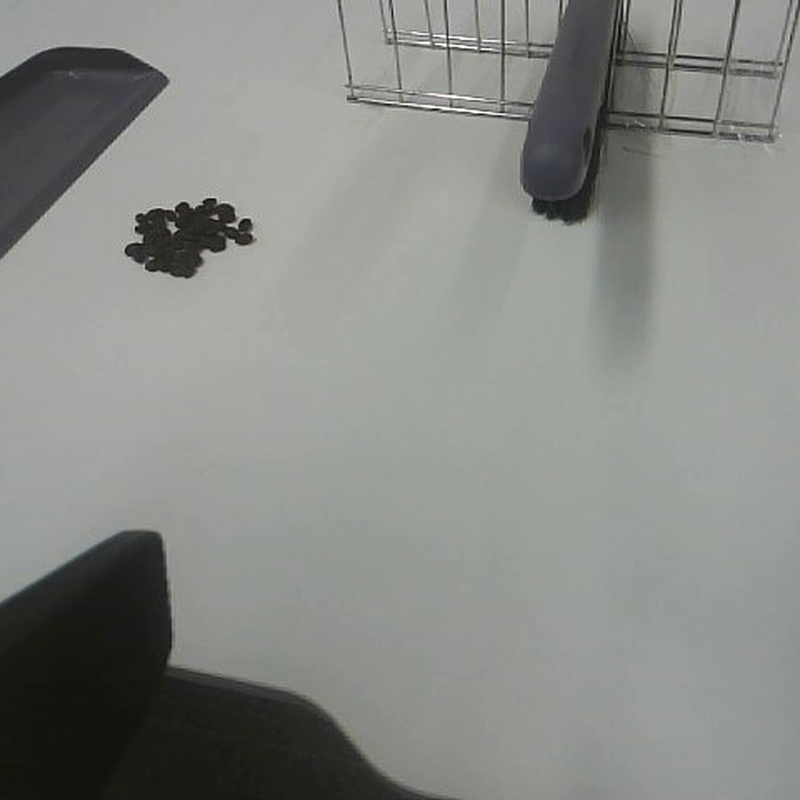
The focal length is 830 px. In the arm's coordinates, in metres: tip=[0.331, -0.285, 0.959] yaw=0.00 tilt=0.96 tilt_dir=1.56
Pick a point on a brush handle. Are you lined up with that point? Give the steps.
Brush handle: pixel (559, 142)
Going straight down, the gripper lands: below the picture
Offset right in the picture ~ 0.029 m
Offset up in the picture ~ 0.229 m
Picture right, in the arm's axes = (cos(yaw), sin(yaw)) = (cos(0.00), sin(0.00)) = (1.000, 0.000)
Picture up, in the arm's axes = (-sin(yaw), cos(yaw)) = (0.000, 1.000)
Move = offset right * picture right + offset up * picture up = 0.029 * (1.000, 0.000) + 0.229 * (0.000, 1.000) = (0.029, 0.229) m
New position = tip + move = (0.331, -0.285) + (0.029, 0.229) = (0.360, -0.056) m
Length of the move = sqrt(0.029**2 + 0.229**2) = 0.231 m
Lined up (within 0.02 m)? 0.231 >= 0.02, so no
